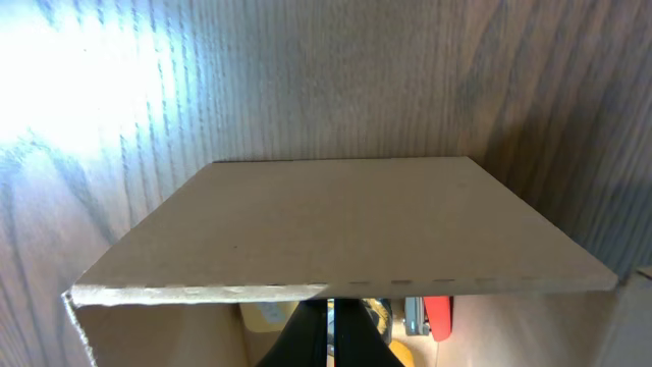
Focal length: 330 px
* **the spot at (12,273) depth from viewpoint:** 205 mm
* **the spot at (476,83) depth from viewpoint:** 156 mm
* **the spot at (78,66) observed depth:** 157 mm
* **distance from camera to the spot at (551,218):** 182 mm
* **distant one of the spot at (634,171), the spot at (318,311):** the spot at (634,171)
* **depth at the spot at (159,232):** 101 mm
